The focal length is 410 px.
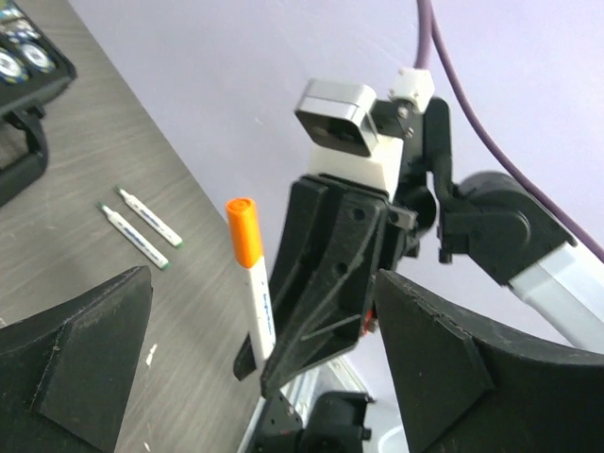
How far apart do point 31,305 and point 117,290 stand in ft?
0.963

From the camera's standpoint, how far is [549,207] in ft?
1.088

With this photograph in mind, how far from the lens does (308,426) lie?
1.395 ft

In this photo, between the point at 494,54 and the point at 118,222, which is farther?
the point at 494,54

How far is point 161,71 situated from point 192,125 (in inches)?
3.74

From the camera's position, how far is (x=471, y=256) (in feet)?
0.990

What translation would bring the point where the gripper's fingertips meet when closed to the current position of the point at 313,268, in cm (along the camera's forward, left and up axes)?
(10.6, -2.2, -0.7)

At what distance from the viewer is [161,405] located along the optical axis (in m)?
0.404

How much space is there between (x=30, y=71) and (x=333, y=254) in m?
0.377

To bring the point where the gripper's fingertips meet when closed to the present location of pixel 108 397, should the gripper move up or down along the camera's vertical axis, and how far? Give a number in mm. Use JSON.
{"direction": "down", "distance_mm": 29}

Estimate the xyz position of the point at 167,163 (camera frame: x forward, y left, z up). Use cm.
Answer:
(60.4, 20.4, 9.5)

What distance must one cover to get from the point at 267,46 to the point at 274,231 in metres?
0.290

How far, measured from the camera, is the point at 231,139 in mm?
652

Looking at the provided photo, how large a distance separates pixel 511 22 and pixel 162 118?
50.4 cm

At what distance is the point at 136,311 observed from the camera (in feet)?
0.431

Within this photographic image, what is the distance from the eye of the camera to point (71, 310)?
95mm

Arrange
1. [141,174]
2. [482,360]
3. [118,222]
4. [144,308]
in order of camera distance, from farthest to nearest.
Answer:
[141,174], [118,222], [144,308], [482,360]

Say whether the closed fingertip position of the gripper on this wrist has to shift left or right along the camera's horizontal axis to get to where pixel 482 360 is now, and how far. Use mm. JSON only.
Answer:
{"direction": "right", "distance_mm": 49}

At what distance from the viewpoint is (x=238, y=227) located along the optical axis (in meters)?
0.170

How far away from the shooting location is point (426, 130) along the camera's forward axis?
0.294 metres

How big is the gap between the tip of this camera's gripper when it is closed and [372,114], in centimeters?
12.3

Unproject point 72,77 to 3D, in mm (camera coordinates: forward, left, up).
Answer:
(439, 259, 168)

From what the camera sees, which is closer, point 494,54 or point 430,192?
point 430,192

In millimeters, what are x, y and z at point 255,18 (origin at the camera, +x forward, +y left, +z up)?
(579, 67, 298)

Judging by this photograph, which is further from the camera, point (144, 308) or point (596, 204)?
point (596, 204)

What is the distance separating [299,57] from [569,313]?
0.460 metres

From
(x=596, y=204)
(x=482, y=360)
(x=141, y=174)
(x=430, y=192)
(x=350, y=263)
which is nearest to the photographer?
(x=482, y=360)
